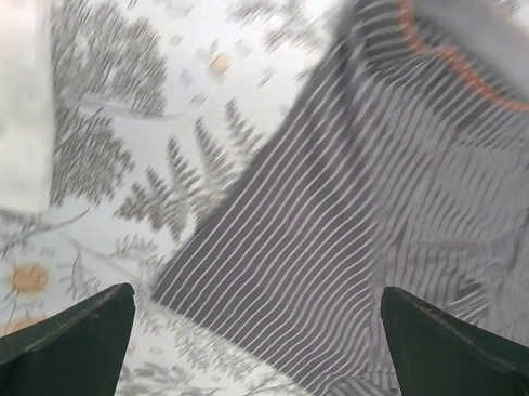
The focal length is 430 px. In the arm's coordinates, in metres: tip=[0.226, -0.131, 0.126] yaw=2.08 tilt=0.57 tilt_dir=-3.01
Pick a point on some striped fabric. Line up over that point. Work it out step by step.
Striped fabric: pixel (405, 175)
Going straight down, the gripper lands at: (216, 213)
Error right in the image ≈ 0.118 m
Error up in the image ≈ 0.018 m
Image right, in the arm's axes = (cos(yaw), sin(yaw)) = (cos(2.08), sin(2.08)) = (-0.487, 0.873)
Image up, in the arm's axes = (-sin(yaw), cos(yaw)) = (-0.873, -0.487)
Move = error right · image right + error up · image up = 0.118 · (-0.487, 0.873) + 0.018 · (-0.873, -0.487) = (-0.073, 0.094) m
Goal = tip + move = (0.226, -0.131) + (-0.073, 0.094) = (0.153, -0.037) m
Length of the move = √((-0.073)² + 0.094²) = 0.119 m
Lined up before moving (within 0.02 m)? 0.119 ≥ 0.02, so no
